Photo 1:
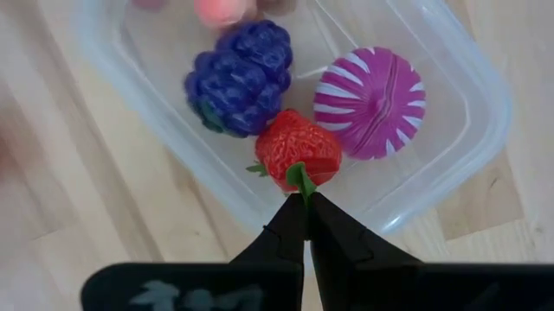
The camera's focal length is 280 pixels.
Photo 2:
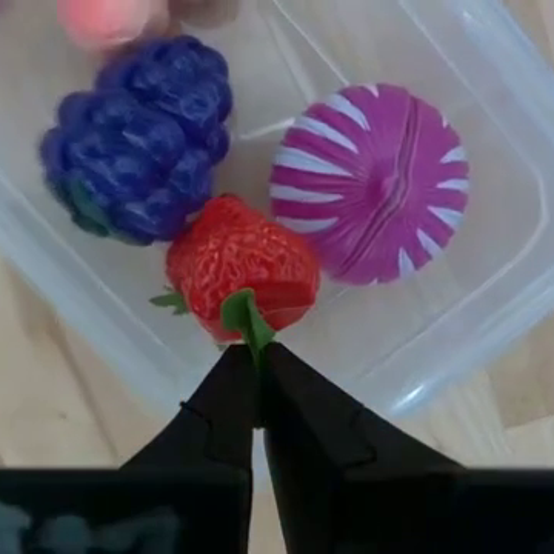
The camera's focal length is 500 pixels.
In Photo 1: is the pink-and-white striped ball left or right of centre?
Right
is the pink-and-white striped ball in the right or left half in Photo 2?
Right
